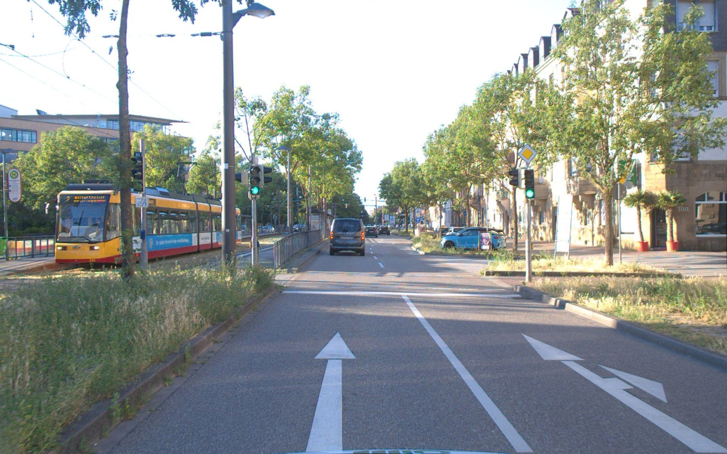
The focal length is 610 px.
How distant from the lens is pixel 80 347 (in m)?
5.95

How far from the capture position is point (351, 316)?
10.6 m

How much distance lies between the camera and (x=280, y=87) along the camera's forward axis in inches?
1240

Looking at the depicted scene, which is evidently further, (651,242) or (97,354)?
(651,242)

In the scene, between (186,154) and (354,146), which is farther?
(354,146)

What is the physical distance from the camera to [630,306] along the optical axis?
11085 mm

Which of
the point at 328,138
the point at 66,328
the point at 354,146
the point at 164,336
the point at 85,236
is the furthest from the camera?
the point at 354,146

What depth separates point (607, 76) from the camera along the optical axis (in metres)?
19.1

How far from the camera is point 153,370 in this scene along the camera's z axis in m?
5.25

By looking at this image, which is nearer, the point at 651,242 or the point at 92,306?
the point at 92,306

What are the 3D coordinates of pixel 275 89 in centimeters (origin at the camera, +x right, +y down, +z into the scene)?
(-475, -649, 3107)

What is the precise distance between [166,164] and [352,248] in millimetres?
19371

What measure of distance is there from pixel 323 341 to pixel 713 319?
635 cm

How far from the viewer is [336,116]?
32.9 m

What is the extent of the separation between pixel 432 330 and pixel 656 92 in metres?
14.8

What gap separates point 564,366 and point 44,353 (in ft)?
17.3

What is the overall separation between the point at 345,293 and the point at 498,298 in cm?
349

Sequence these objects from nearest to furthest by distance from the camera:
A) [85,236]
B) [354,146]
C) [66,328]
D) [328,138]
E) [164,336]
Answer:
[164,336], [66,328], [85,236], [328,138], [354,146]

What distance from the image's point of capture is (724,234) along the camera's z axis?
35.5 meters

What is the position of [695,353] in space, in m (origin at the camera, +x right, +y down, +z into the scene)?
(4.07, 1.55, 7.64)

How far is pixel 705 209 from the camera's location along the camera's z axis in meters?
42.3

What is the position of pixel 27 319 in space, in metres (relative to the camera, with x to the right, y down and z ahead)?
(-3.93, 1.06, 7.02)

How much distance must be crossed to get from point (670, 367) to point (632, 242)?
1329 inches
